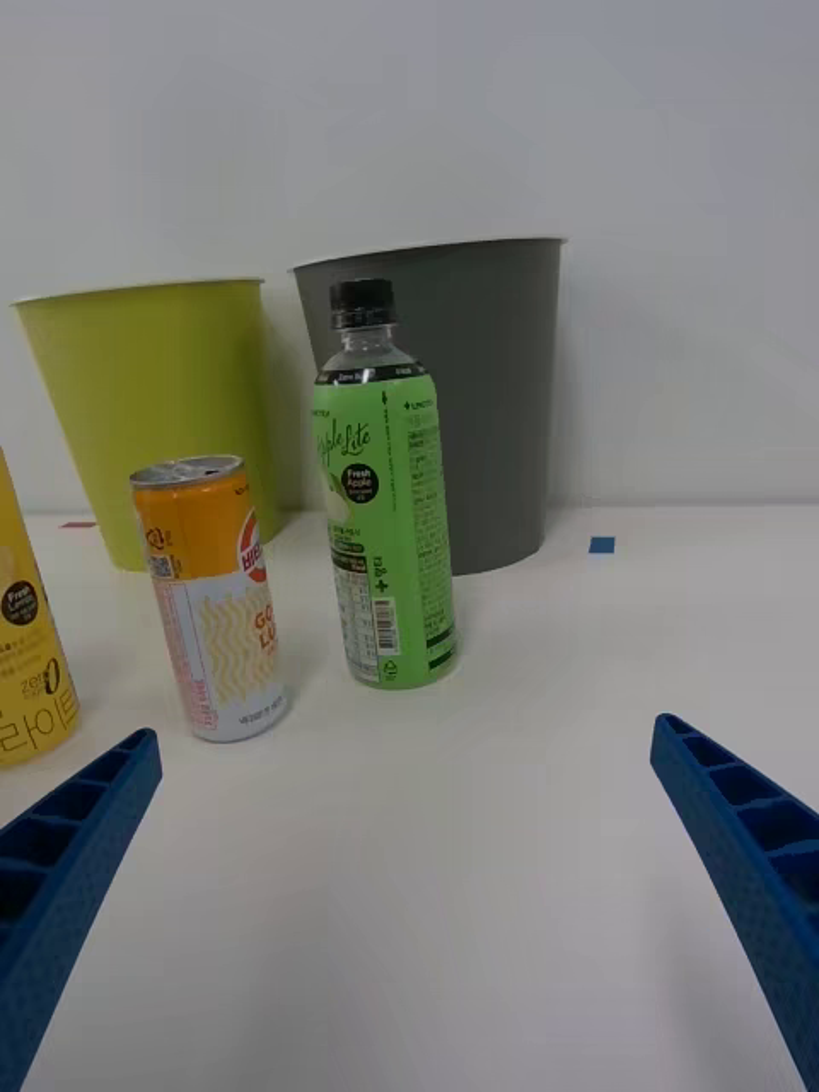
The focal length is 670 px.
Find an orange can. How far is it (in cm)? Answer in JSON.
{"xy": [212, 594], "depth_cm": 30.2}
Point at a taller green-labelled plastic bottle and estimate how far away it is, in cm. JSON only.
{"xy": [388, 497], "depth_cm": 32.3}
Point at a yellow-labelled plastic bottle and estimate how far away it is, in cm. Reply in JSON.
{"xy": [28, 649], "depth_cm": 32.1}
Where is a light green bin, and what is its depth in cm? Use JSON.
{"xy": [154, 410], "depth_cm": 52.2}
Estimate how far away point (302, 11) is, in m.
0.536
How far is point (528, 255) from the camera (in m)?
0.432
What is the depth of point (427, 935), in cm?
21.9
